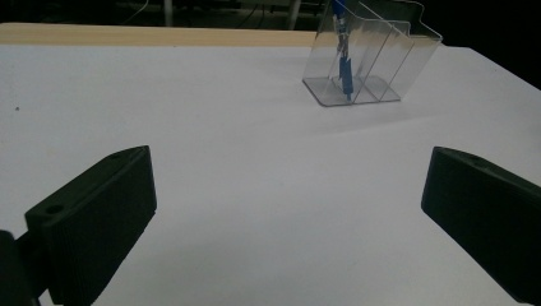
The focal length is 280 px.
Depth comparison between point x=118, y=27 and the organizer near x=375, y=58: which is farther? Point x=118, y=27
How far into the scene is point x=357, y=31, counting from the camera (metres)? Approx. 0.260 m
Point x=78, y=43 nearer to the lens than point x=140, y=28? Yes
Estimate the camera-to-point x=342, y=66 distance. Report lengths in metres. Approx. 0.286 m
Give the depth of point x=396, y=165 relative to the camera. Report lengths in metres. Approx. 0.274 m
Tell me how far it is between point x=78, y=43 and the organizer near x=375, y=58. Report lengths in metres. Approx. 0.356 m
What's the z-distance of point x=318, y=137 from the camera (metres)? Approx. 0.279 m
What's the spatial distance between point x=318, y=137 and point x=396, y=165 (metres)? Approx. 0.082 m
